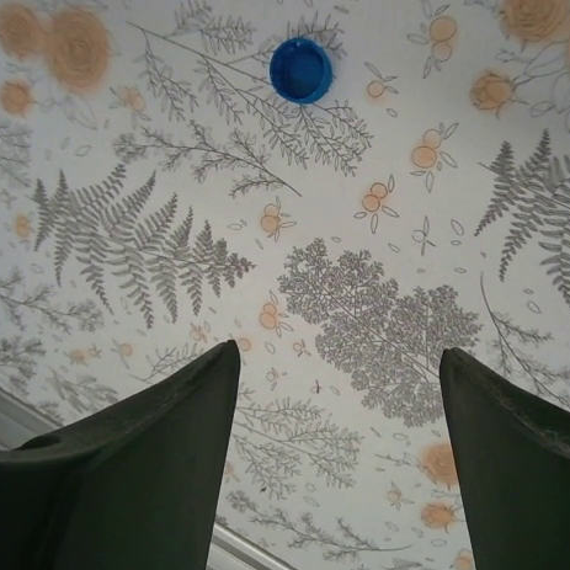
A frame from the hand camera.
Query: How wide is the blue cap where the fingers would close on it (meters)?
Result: 0.033 m
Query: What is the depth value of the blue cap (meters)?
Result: 0.250 m
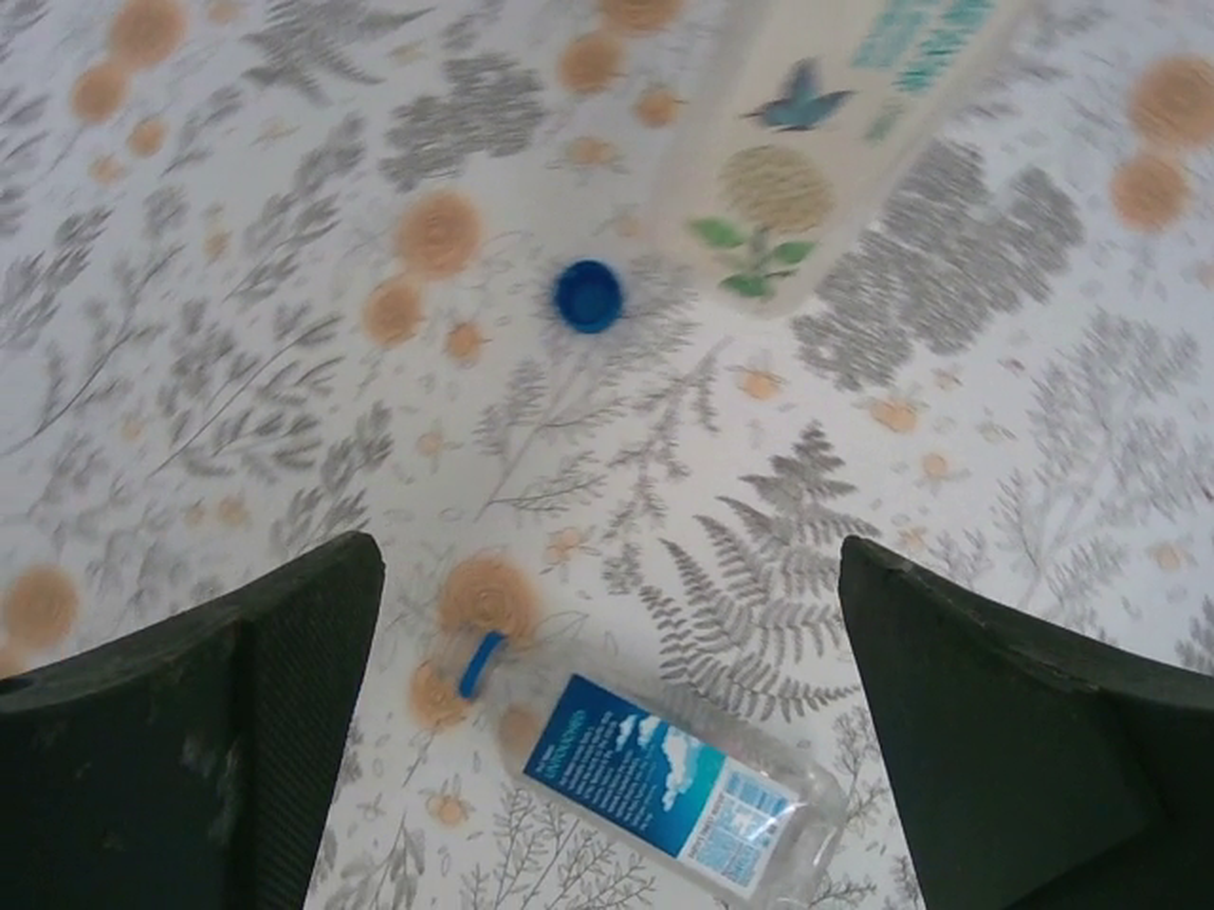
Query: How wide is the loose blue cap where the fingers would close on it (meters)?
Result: 0.029 m
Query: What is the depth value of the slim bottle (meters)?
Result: 0.258 m
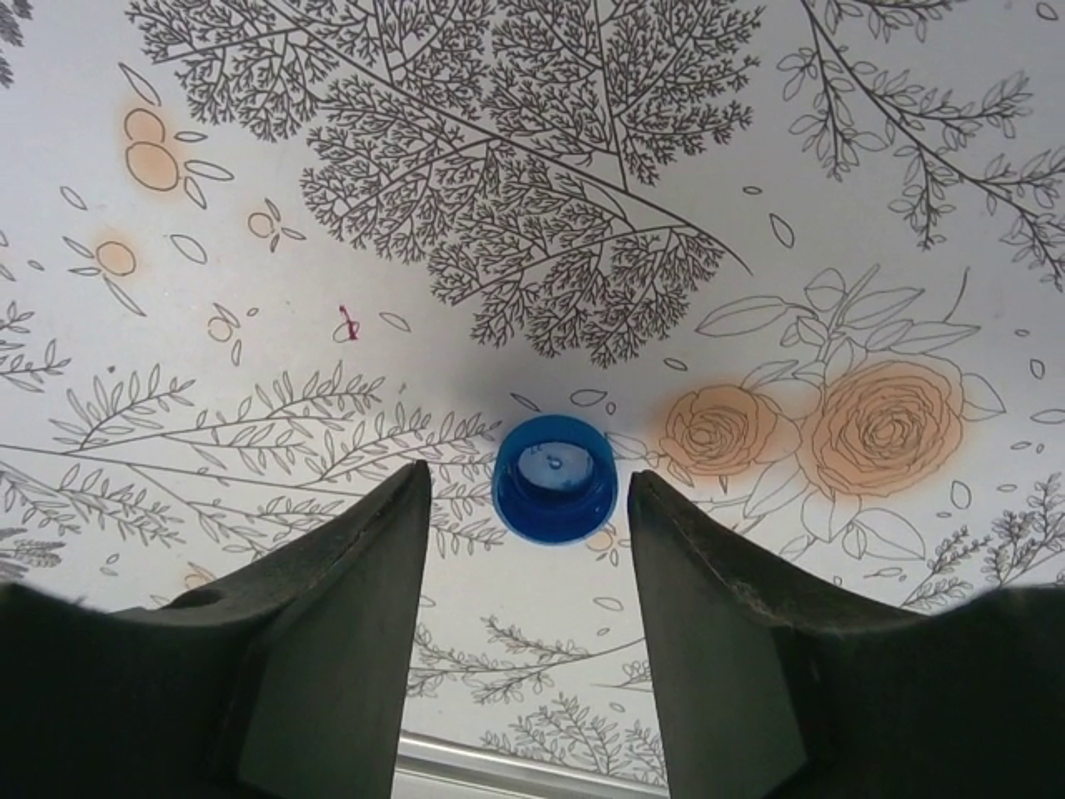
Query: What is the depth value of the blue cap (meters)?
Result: 0.167 m
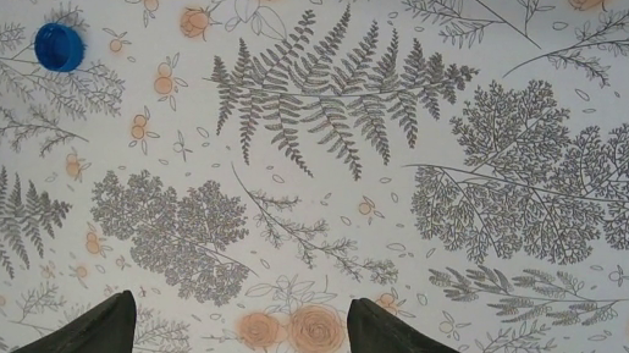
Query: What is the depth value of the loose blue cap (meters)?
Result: 0.330 m
